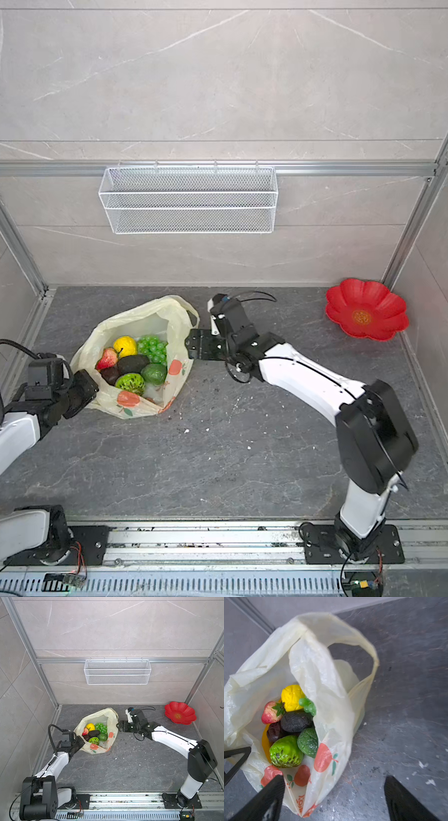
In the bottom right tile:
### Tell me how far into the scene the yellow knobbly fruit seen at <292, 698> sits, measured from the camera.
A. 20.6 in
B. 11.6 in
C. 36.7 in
B. 11.6 in

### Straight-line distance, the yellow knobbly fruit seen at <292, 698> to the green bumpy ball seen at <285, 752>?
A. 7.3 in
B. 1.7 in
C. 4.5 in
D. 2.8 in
C. 4.5 in

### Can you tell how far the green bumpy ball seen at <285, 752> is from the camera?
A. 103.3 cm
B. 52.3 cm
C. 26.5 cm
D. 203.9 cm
C. 26.5 cm

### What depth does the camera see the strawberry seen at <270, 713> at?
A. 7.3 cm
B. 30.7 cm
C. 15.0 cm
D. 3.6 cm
B. 30.7 cm

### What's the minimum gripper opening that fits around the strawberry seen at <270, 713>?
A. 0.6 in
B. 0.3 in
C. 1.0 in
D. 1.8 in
D. 1.8 in

